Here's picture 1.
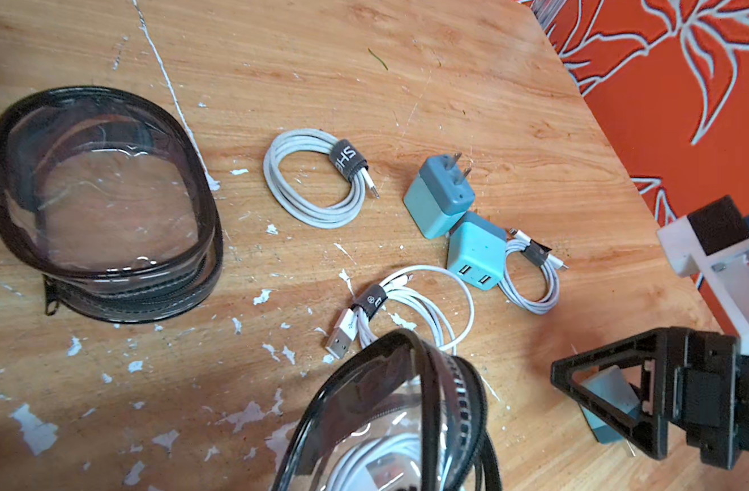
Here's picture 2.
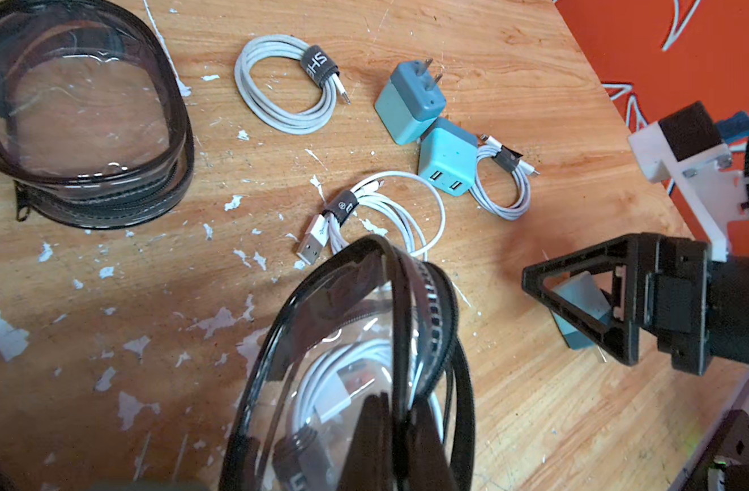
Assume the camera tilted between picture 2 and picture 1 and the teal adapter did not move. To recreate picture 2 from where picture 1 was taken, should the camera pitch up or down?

Down

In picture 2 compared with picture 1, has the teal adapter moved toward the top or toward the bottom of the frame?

Toward the top

